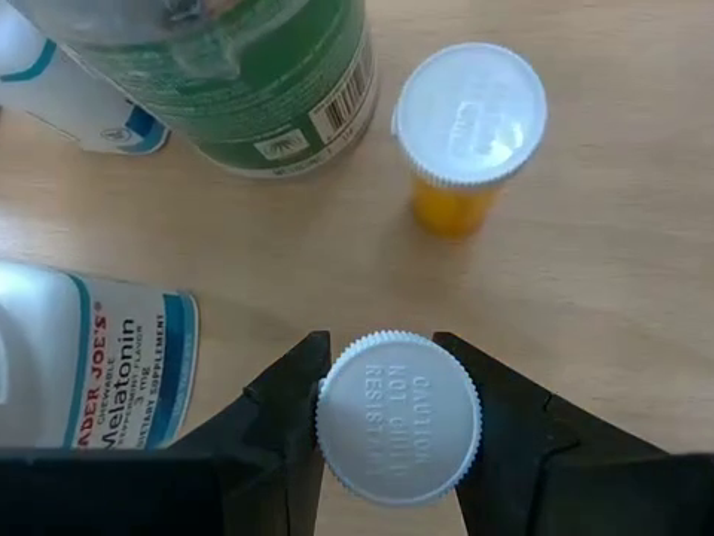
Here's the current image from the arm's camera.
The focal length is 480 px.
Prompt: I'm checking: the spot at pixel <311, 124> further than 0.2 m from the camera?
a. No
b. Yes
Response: a.

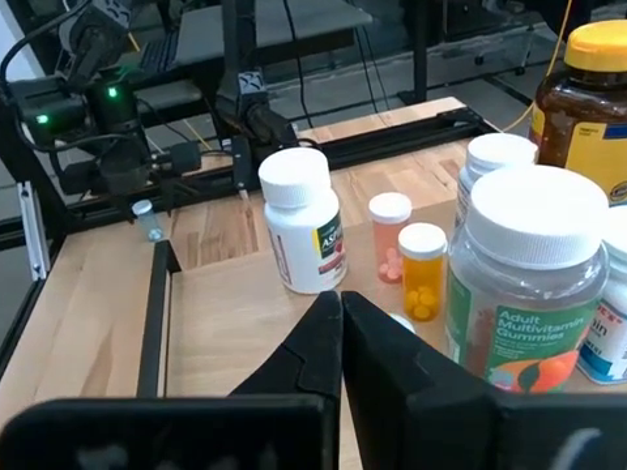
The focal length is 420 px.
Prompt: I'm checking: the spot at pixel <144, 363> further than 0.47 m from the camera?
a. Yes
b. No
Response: b.

